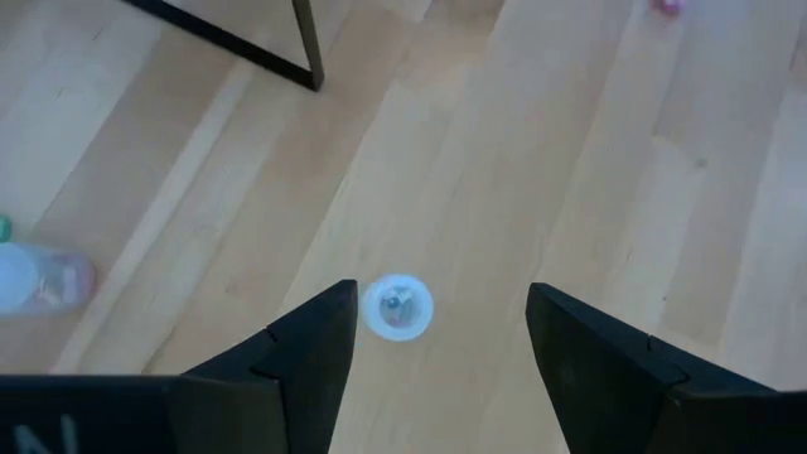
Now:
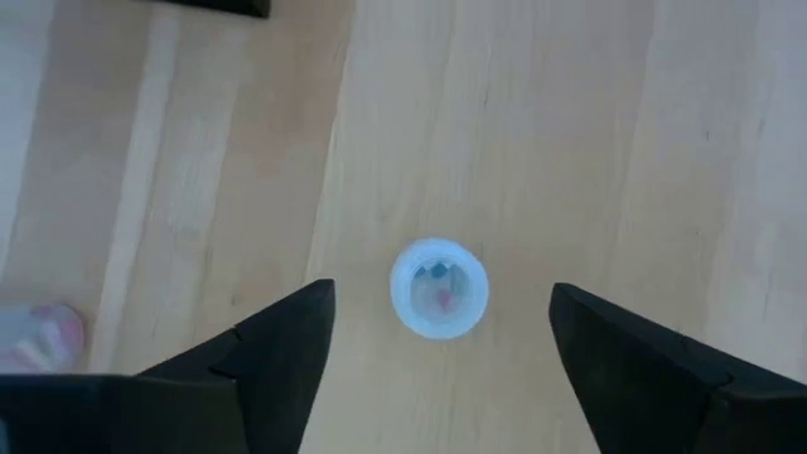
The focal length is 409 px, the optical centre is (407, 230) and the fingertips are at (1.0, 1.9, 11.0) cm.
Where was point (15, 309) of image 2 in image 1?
[44, 252]
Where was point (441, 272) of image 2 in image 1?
[406, 294]
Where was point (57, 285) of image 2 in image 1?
[86, 240]
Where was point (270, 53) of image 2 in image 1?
[312, 116]
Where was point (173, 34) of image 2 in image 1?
[245, 82]
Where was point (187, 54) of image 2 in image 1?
[250, 98]
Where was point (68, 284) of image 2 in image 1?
[95, 241]
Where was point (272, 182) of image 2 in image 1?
[287, 207]
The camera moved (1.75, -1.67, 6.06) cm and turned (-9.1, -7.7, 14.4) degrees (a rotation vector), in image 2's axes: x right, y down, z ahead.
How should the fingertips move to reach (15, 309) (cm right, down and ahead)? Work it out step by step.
Same point in image 1: (44, 252)
Lens distortion: small
With the camera's turn undone = (44, 252) rotated by (9.1, 7.7, -14.4) degrees = (142, 262)
Disparity in x = 142 - 15 = 127 px
Pixels from centre = 142 - 407 = -265 px
Depth = (focal length · move right - pixels from centre · move ahead) / disparity = (409 · 1.75 - (-265) · 6.06) / 127 = (715.75 - (-1605.9)) / 127 = 2321.65 / 127 = 18.3 cm
Right of the camera ≈ -17.7 cm
Down from the camera ≈ 3.6 cm
Offset = (right, down, depth) - fingertips = (-17.7, 3.6, 18.3) - (1.0, 1.9, 11.0) = (-18.7, 1.7, 7.3) cm
Between the fingers? no
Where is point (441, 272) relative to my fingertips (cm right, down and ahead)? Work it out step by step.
Same point in image 1: (406, 294)
Lens distortion: small
With the camera's turn undone = (406, 294) rotated by (9.1, 7.7, -14.4) degrees = (468, 221)
Disparity in y = 221 - 272 = -51 px
Pixels from centre = 221 - 230 = -9 px
Depth = (focal length · move down - pixels from centre · move ahead) / disparity = (409 · (-1.67) - (-9) · 6.06) / (-51) = (-683.03 - (-54.54)) / (-51) = -628.49 / (-51) = 12.3 cm
Right of the camera = (x - centre x) · depth / focal length = (441 - 407) · 12.3 / 409 = 1.0 cm
Down from the camera = (y - centre y) · depth / focal length = (272 - 230) · 12.3 / 409 = 1.3 cm
Offset = (right, down, depth) - fingertips = (1.0, 1.3, 12.3) - (1.0, 1.9, 11.0) = (0.0, -0.6, 1.3) cm
Between the fingers? maybe
